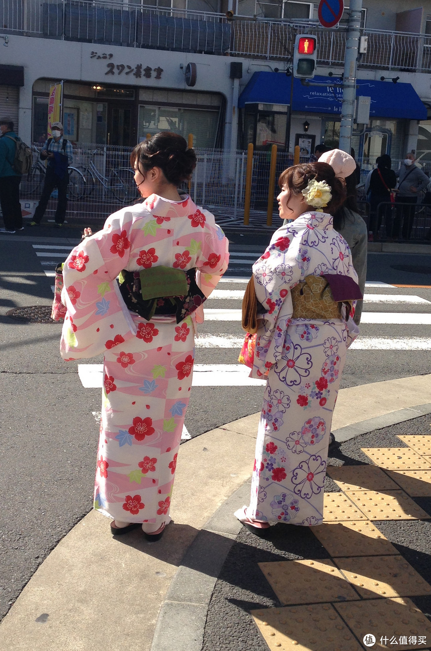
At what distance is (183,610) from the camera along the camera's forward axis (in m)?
2.64

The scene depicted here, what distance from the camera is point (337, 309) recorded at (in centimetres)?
313

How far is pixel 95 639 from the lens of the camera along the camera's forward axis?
2.49 meters

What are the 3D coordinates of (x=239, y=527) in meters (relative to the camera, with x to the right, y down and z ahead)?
(0.11, 0.97, 3.30)

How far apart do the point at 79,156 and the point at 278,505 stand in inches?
522

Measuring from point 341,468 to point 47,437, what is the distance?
1.83 meters

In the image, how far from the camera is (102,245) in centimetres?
288

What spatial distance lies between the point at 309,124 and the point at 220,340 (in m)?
17.3

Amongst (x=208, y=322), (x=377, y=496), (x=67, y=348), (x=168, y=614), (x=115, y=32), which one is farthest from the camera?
(x=115, y=32)

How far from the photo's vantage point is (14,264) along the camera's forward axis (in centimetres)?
973

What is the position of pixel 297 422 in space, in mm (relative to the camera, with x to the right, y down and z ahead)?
(377, 445, 3129)

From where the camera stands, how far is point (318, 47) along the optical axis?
23.0 m

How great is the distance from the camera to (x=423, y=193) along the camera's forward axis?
52.6ft

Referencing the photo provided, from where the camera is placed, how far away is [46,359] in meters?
5.86

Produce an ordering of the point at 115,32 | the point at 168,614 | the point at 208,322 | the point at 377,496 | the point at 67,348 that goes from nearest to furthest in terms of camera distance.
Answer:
the point at 168,614
the point at 67,348
the point at 377,496
the point at 208,322
the point at 115,32

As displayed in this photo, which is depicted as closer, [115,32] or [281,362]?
[281,362]

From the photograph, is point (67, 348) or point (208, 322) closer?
point (67, 348)

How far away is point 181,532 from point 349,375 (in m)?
3.14

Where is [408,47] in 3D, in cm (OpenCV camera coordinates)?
(665, -961, 2366)

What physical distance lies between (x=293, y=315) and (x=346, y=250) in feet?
1.34

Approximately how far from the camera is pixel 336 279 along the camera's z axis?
308 cm

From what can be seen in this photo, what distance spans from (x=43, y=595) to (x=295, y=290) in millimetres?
1654

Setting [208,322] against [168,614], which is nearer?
[168,614]
